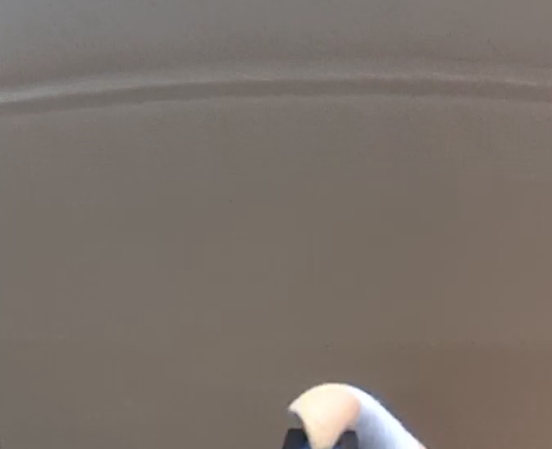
So is the spot at pixel [508, 312] further from the camera than 9 centimetres, would you say?
A: No
B: Yes
Answer: B
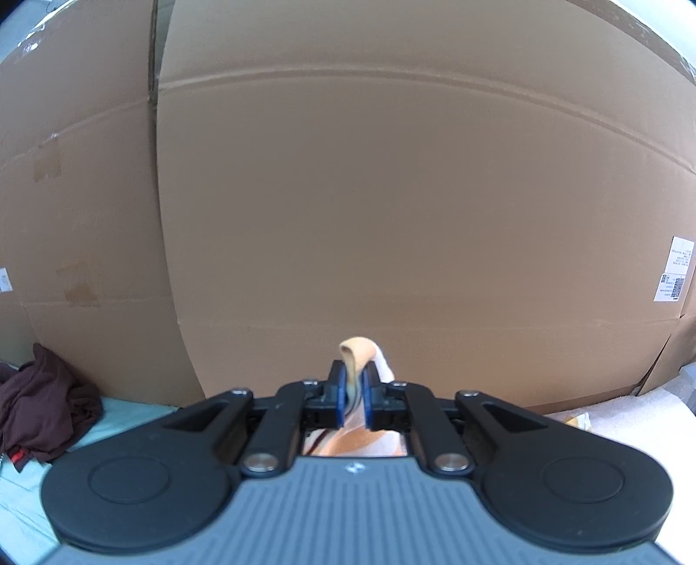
So is the spot at pixel [139, 301] further from the camera than 47 centimetres, would you say?
A: No
B: Yes
Answer: A
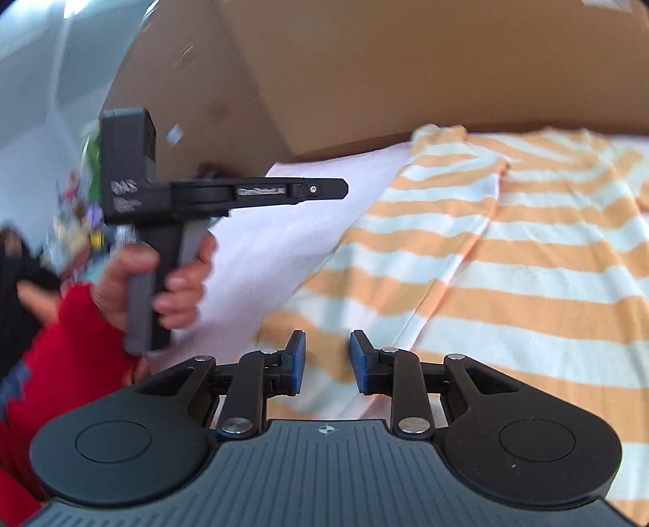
So is the spot at pixel [150, 106] further from the camera than 40 centimetres, would you say?
A: No
B: Yes
Answer: B
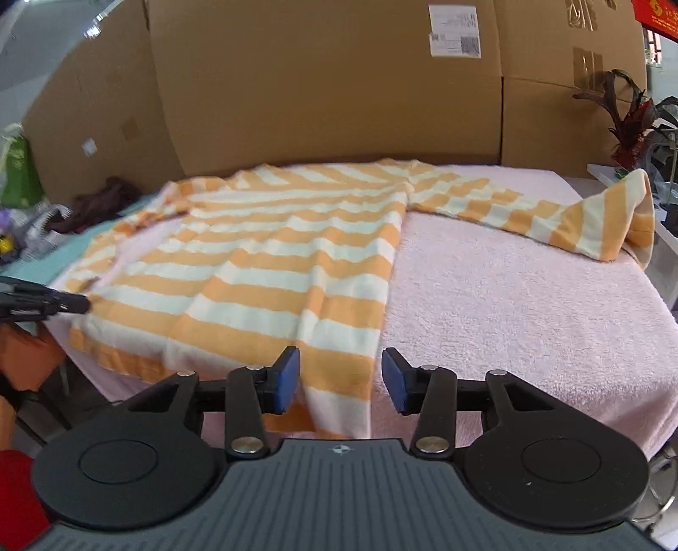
So is the spot at pixel [418, 49] further from the camera than 80 centimetres, would you say?
A: No
B: Yes
Answer: A
